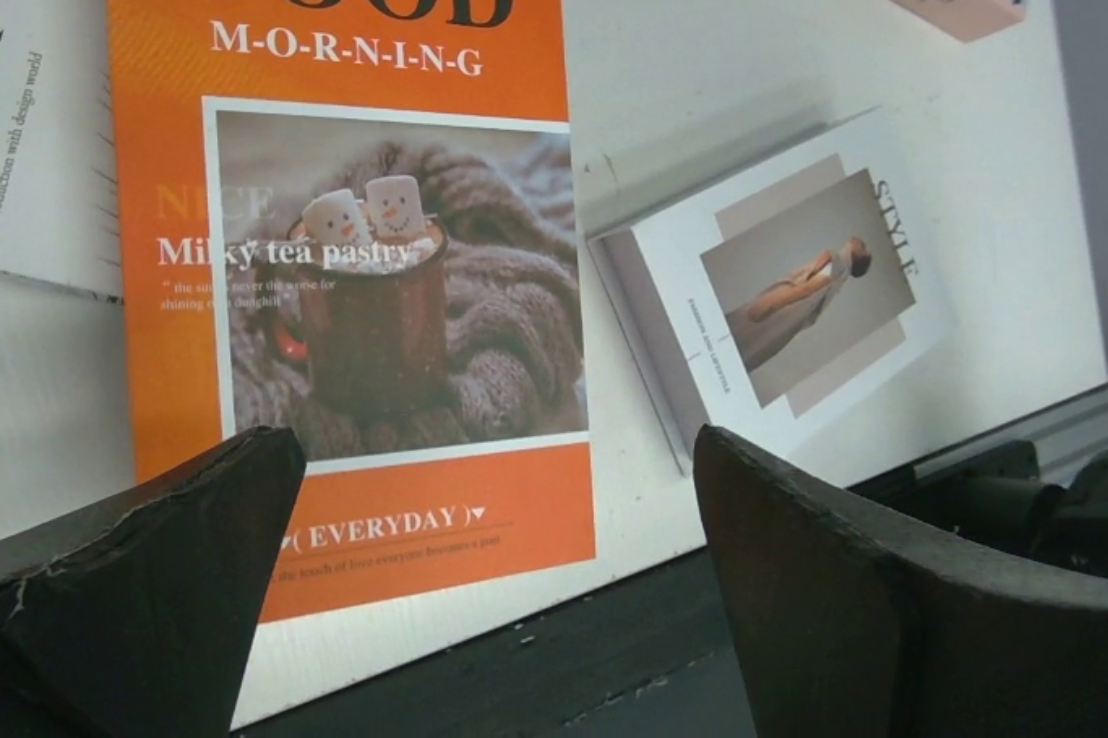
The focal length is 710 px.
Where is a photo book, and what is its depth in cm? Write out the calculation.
Location: (776, 284)
Endpoints: (731, 178), (839, 414)
Span in pixels = sqrt((839 - 731)^2 + (414 - 178)^2) = 260 px
True span: about 15.3 cm
Distance = focal length * true span / span in pixels = 710 * 15.3 / 260 = 41.8 cm
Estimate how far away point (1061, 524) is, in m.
0.429
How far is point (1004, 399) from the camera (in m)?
0.553
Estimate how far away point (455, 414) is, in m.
0.273
